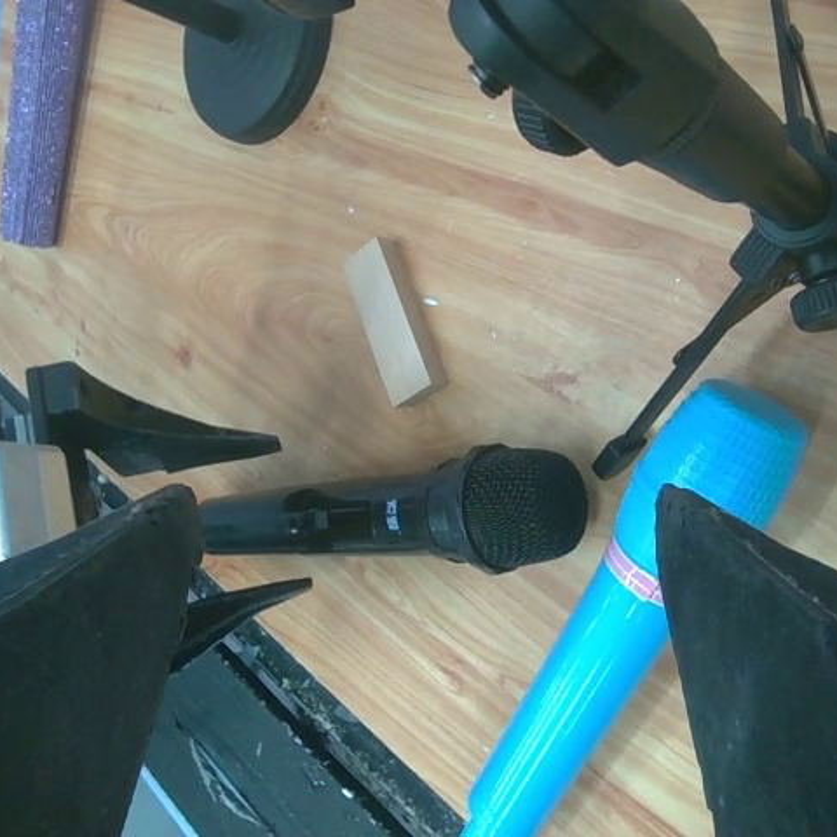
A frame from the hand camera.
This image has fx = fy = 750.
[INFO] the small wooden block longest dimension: 7.8 cm.
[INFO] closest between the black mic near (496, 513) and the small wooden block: The black mic.
